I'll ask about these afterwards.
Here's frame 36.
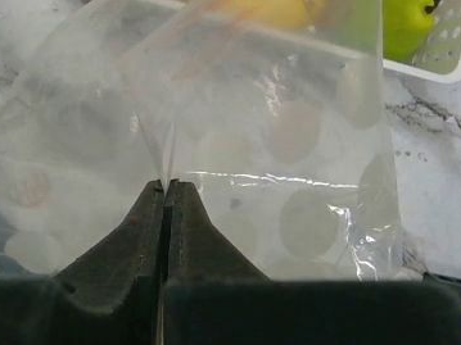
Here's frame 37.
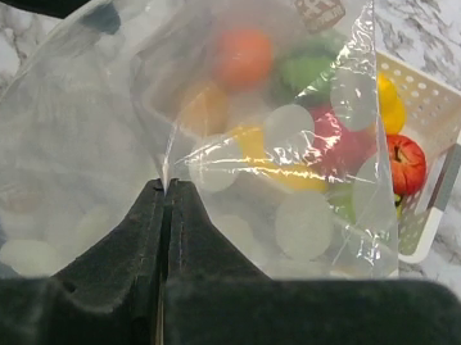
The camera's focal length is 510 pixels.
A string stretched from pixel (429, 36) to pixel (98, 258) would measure 0.694 m.
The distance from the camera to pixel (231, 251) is 0.092 m.
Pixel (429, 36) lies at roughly 0.684 m from the camera.
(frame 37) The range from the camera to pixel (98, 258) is 0.088 m.
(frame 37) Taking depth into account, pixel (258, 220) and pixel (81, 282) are 0.117 m apart.
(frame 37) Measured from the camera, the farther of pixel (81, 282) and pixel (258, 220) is pixel (258, 220).
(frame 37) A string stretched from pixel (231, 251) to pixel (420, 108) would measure 0.539 m.
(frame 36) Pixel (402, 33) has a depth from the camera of 0.328 m.
